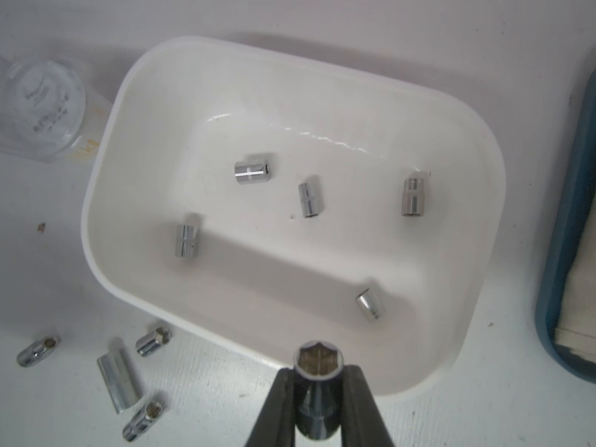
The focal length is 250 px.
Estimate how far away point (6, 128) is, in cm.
18.5
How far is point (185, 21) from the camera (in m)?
0.239
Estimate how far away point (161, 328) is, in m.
0.216
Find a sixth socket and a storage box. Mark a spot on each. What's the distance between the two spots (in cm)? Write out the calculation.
Sixth socket: at (319, 358), depth ~ 8.4 cm
Storage box: at (128, 174), depth ~ 18.8 cm
Gap in the image plane ~ 15.5 cm
Depth gap = 18.8 - 8.4 = 10.4 cm
Total distance = sqrt(gap in the image plane**2 + depth gap**2) = sqrt(15.5**2 + 10.4**2) = 18.7 cm
